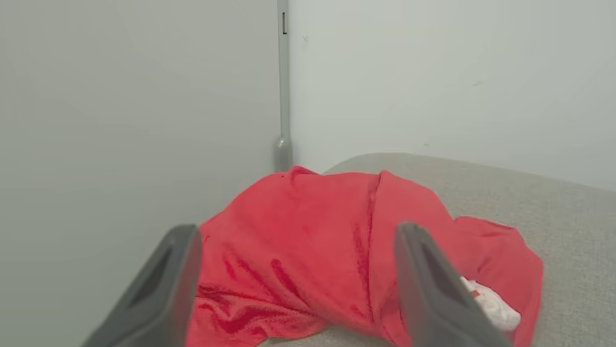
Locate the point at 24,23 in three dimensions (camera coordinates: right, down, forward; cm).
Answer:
(-28.9, -15.3, 50.1)

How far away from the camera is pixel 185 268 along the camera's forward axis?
8.9cm

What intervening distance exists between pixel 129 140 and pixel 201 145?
0.437 ft

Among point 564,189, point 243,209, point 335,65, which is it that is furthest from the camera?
point 335,65

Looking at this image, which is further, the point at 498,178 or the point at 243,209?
the point at 498,178

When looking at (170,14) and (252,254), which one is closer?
(252,254)

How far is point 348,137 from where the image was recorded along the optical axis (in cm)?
88.5

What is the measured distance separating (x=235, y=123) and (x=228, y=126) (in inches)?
0.65

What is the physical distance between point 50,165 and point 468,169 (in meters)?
0.473

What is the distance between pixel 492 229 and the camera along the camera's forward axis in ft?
1.191

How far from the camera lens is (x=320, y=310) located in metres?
0.299

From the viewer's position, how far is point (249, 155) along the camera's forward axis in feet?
2.810

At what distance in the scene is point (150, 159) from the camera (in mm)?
672

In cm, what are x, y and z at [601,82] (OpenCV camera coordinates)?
(38.8, -12.1, 64.2)

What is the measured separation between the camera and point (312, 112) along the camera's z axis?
0.908m

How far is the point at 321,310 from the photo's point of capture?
0.974 ft

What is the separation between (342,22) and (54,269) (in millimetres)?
565
